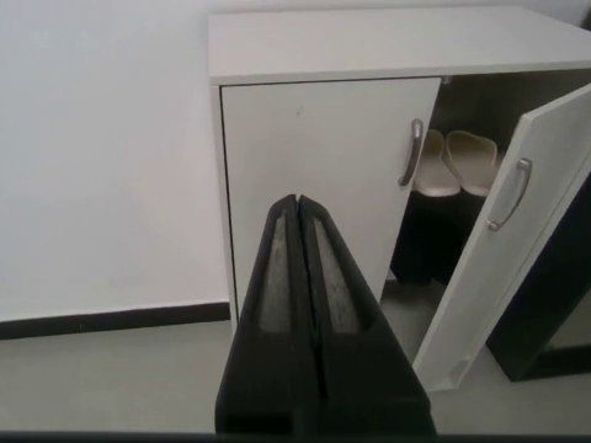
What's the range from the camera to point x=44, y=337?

around 36.4 inches

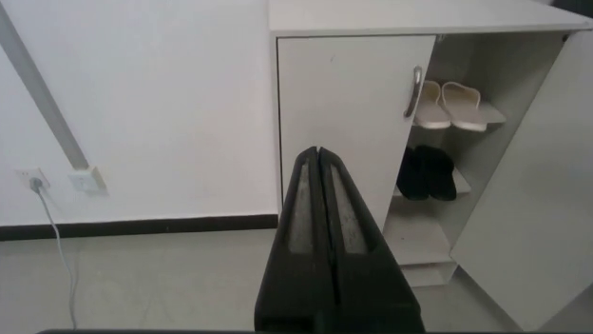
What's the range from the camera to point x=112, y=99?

around 28.8 inches

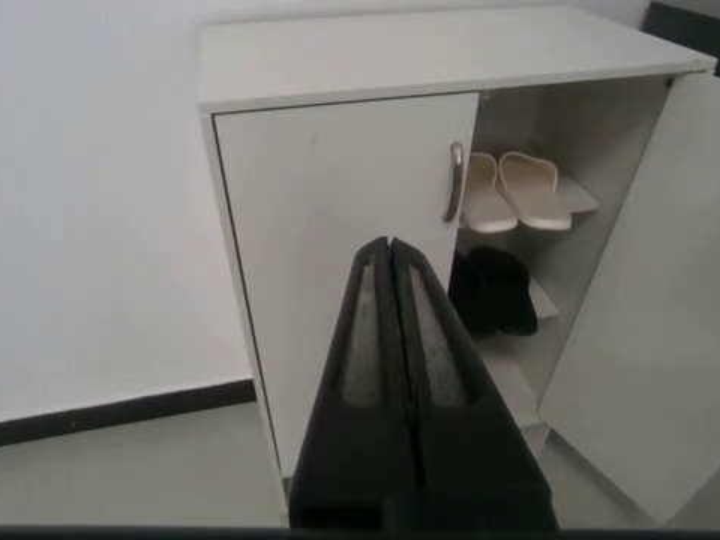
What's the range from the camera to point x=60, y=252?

around 27.6 inches

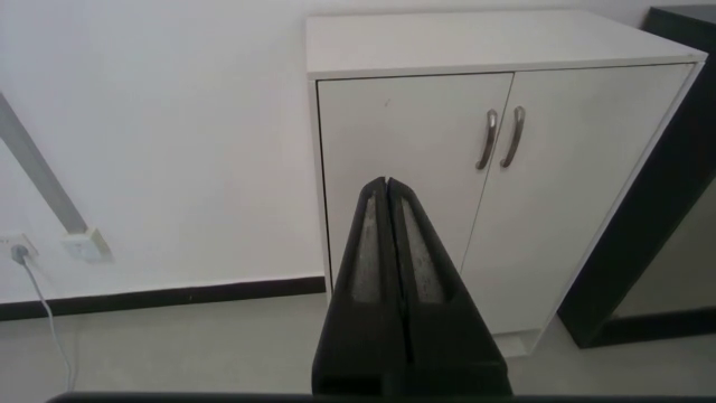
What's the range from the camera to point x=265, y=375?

around 34.2 inches

